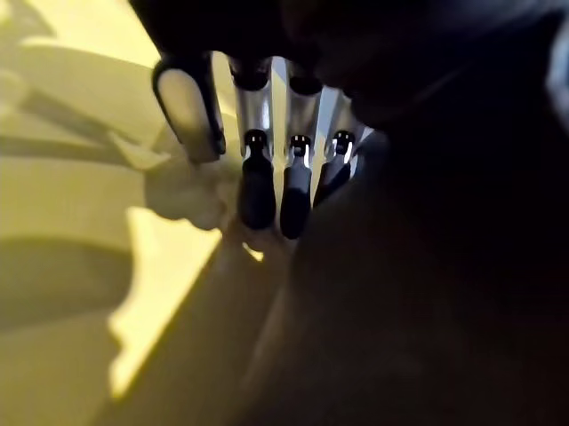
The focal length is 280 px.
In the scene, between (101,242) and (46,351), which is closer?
(46,351)

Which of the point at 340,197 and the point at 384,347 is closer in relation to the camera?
the point at 384,347

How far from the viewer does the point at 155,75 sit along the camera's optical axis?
0.242ft

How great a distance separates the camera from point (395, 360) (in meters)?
0.070

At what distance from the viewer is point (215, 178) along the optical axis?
0.382 ft

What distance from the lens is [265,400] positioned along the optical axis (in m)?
0.094

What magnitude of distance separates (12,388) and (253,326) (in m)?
0.067

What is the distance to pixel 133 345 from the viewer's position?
8.4 centimetres

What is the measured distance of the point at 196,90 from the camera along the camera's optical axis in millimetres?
78

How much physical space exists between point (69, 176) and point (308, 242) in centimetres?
8.2

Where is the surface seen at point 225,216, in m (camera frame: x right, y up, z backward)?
(-0.027, 0.005, -0.112)

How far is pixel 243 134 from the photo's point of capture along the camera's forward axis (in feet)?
0.348

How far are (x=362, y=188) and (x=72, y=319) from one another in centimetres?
12.0

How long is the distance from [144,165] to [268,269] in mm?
62

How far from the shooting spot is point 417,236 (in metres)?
0.074

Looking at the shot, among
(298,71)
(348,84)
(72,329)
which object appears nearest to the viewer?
(348,84)

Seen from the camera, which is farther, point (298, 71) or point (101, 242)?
point (101, 242)

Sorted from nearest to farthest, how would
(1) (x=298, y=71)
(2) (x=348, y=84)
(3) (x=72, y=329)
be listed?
(2) (x=348, y=84) < (1) (x=298, y=71) < (3) (x=72, y=329)

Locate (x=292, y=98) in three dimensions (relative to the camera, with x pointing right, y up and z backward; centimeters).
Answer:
(0.0, 4.4, -9.4)

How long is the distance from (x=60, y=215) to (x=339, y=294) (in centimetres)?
9.1

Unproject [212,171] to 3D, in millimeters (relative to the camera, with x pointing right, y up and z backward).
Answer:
(-33, 25, -117)

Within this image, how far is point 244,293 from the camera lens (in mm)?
110

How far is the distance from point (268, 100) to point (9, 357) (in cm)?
10.2
